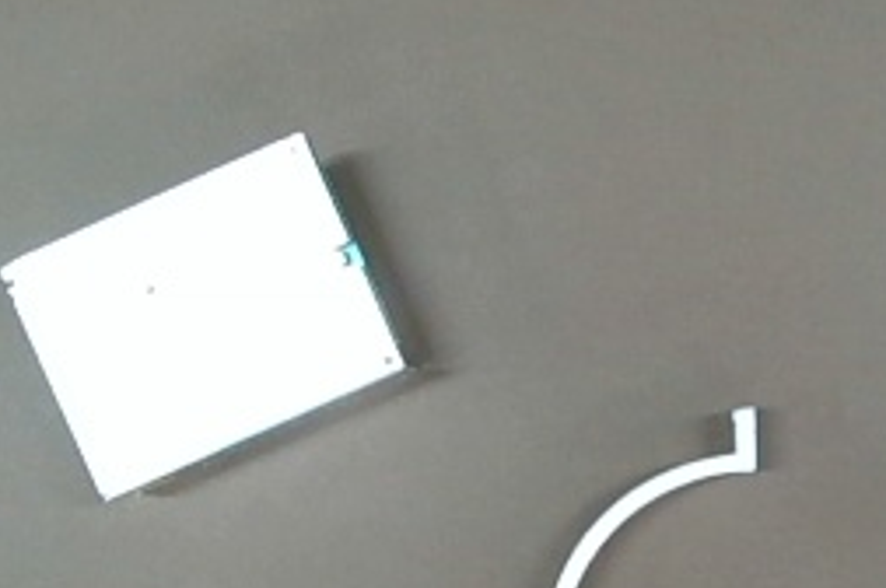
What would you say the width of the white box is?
13.1 cm
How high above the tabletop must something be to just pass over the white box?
4.0 cm
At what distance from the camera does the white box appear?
52.0 cm
